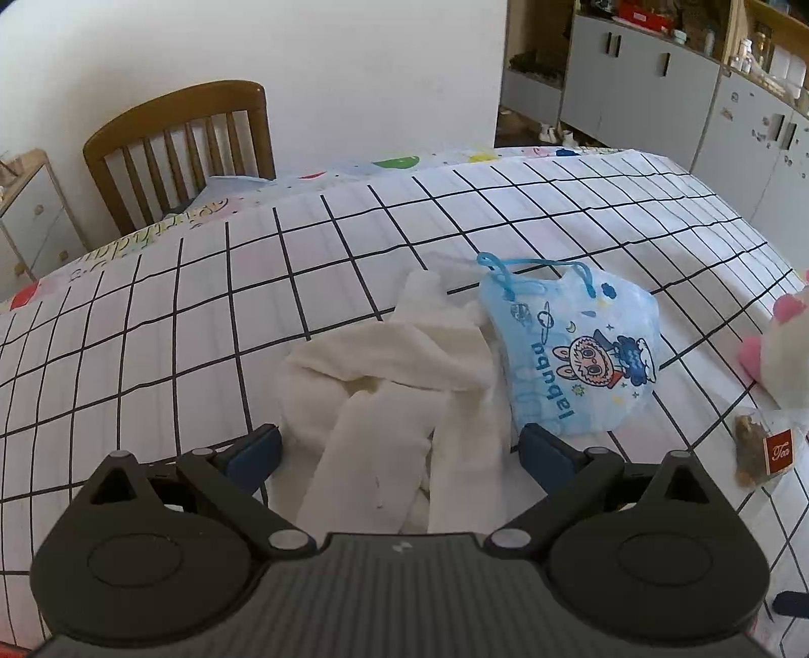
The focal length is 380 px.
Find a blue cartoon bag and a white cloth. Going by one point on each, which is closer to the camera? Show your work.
Blue cartoon bag: pixel (580, 336), depth ≈ 17.5 cm
White cloth: pixel (400, 405), depth ≈ 14.4 cm
Compare the depths: 14.4 < 17.5
Closer to the camera: white cloth
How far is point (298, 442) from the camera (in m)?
0.14
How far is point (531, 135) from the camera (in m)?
2.17
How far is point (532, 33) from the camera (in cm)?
195.0
